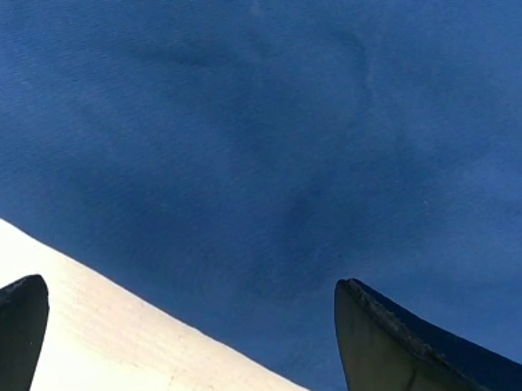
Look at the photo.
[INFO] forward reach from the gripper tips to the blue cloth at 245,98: 7 centimeters
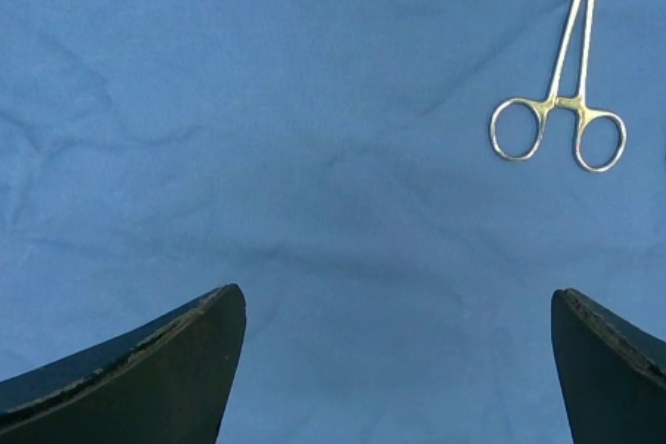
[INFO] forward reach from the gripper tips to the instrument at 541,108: 15 centimeters
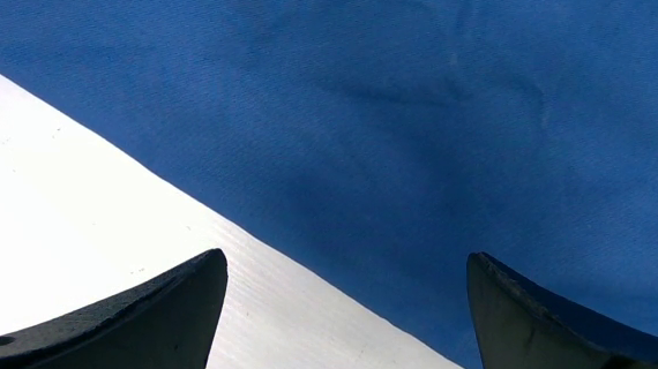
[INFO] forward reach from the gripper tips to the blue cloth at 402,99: 7 centimeters
